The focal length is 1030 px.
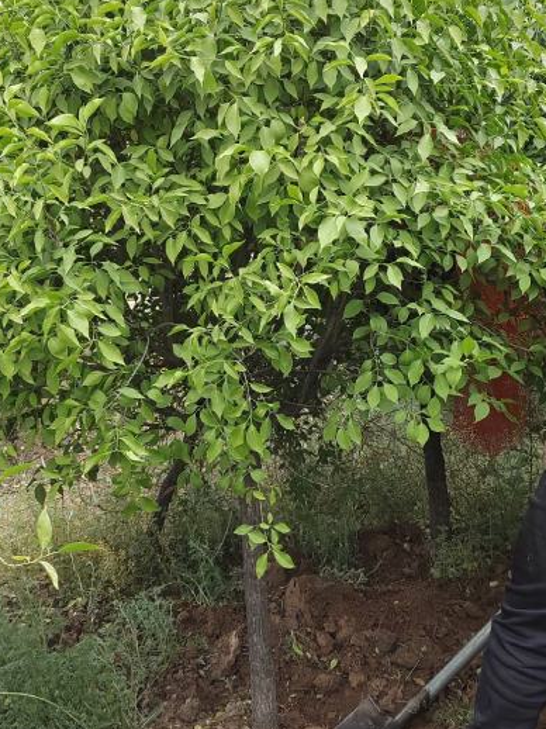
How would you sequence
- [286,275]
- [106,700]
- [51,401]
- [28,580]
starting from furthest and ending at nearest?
[28,580], [106,700], [51,401], [286,275]

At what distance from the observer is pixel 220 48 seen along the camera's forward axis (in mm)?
2536

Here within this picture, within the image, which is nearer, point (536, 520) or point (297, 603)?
point (536, 520)

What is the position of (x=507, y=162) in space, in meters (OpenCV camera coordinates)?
(0.64, -0.55, 2.77)

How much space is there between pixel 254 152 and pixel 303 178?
0.15 metres

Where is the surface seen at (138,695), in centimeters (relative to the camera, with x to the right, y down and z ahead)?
(-45, 112, 355)

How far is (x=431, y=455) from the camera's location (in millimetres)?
4178

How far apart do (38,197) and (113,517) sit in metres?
2.52

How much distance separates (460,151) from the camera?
2.73m

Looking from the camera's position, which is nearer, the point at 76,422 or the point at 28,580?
the point at 76,422

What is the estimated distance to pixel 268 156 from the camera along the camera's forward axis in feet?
7.62

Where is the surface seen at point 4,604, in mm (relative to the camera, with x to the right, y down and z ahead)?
(-1091, 974, 4286)

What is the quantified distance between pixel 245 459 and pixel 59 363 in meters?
0.53

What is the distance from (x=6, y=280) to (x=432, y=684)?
1.86 m

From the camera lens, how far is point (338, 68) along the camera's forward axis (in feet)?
8.42

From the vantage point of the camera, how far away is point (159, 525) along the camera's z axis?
434 cm

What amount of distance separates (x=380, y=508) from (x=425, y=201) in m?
2.44

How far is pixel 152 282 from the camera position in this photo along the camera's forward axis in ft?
9.06

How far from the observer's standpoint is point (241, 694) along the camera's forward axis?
11.8ft

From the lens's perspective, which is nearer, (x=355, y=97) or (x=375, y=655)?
(x=355, y=97)

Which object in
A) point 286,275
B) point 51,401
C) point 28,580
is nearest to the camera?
point 286,275

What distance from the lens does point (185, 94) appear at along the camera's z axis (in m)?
2.67

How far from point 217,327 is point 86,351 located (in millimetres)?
360
